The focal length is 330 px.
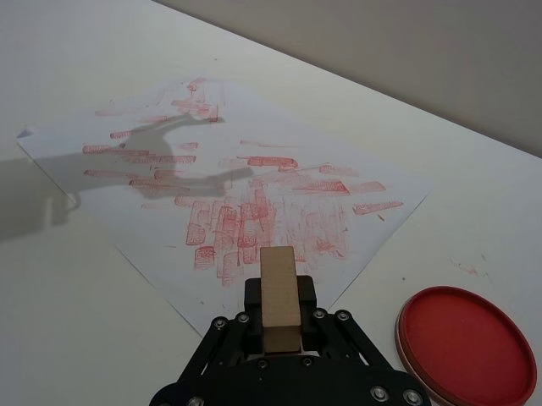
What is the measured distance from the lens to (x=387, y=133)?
0.320m

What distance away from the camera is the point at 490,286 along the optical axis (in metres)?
0.204

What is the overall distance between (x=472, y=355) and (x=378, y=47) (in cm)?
33.7

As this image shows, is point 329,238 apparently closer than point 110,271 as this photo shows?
No

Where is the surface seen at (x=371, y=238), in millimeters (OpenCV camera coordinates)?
(66, 24, 224)

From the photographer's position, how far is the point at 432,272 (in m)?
0.207

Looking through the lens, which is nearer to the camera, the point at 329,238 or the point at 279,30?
the point at 329,238

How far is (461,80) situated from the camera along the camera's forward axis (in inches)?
13.49

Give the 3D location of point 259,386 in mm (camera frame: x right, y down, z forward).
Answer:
(-4, 55, 100)

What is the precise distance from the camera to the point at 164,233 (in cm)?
21.4

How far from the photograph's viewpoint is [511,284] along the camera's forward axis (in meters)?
0.205

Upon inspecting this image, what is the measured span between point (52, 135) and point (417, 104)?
373mm

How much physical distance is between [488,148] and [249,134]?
8.91 inches

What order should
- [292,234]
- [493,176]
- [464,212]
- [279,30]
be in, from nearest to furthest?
[292,234] → [464,212] → [493,176] → [279,30]

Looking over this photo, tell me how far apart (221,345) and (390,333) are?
93 millimetres

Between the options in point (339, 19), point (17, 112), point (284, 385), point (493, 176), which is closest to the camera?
point (284, 385)

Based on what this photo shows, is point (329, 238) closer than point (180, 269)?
No

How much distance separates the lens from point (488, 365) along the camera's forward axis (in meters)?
0.155

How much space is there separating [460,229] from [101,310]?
0.773 feet

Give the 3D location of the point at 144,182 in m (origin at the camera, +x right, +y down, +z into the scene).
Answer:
(-0.096, -0.016, 0.248)

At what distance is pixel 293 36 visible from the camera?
1.450 ft

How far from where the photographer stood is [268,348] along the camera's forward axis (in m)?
0.146

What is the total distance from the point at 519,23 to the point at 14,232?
43.3cm
